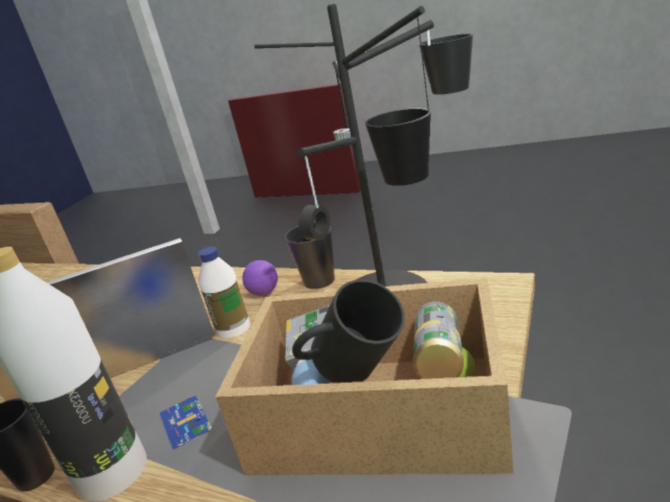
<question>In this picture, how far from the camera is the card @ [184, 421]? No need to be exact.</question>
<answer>72 centimetres or so.</answer>
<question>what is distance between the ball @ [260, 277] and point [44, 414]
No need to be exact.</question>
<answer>approx 45 centimetres</answer>
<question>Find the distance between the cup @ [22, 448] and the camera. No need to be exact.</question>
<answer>Maybe 64 centimetres.</answer>
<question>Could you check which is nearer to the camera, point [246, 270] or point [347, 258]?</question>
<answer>Point [246, 270] is the nearer one.</answer>
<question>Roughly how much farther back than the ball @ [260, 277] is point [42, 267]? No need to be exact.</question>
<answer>Just about 41 centimetres.</answer>
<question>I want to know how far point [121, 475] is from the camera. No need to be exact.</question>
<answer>Its depth is about 63 centimetres.</answer>
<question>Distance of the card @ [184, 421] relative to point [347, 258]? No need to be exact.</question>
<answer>Around 203 centimetres, point to point.</answer>
